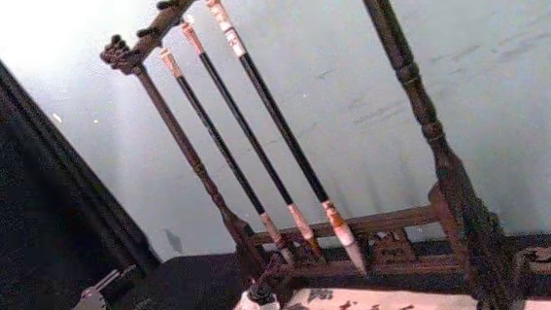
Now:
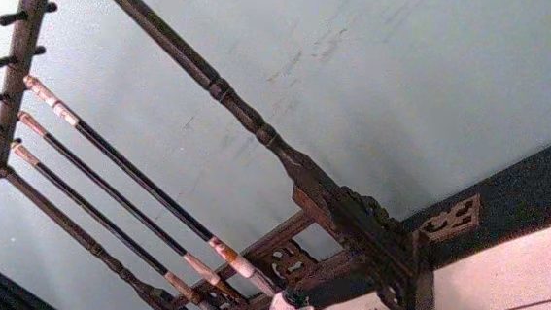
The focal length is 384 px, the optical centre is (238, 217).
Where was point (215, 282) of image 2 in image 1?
[308, 236]
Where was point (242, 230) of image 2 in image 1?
[330, 189]
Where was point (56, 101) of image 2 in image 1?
[230, 27]
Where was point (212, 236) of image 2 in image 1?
[327, 199]
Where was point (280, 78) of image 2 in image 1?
[444, 62]
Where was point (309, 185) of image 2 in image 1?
[454, 190]
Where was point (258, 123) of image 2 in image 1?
[430, 119]
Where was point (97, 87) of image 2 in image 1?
[243, 8]
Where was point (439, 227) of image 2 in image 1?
[543, 260]
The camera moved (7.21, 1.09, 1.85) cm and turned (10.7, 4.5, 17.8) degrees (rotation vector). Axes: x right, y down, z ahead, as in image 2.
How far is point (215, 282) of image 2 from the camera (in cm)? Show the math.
Match in image 1: (308, 236)
Lens distortion: small
Corrected for the turn = (308, 236) rotated by (-10.7, -4.5, -17.8) degrees = (292, 289)
Disparity in x = 292 − 215 = 77 px
Pixels from centre = 292 − 238 = 54 px
Depth = (focal length × move right − pixels from centre × move ahead) ÷ disparity = (384 × 7.21 − 54 × 1.85) ÷ 77 = (2768.64 − 99.9) ÷ 77 = 2668.74 ÷ 77 = 34.7 cm
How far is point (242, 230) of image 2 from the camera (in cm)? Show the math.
Match in image 1: (330, 189)
Lens distortion: small
Corrected for the turn = (330, 189) rotated by (-10.7, -4.5, -17.8) degrees = (297, 238)
Disparity in x = 297 − 242 = 55 px
Pixels from centre = 297 − 238 = 59 px
Depth = (focal length × move right − pixels from centre × move ahead) ÷ disparity = (384 × 7.21 − 59 × 1.85) ÷ 55 = (2768.64 − 109.15) ÷ 55 = 2659.49 ÷ 55 = 48.4 cm
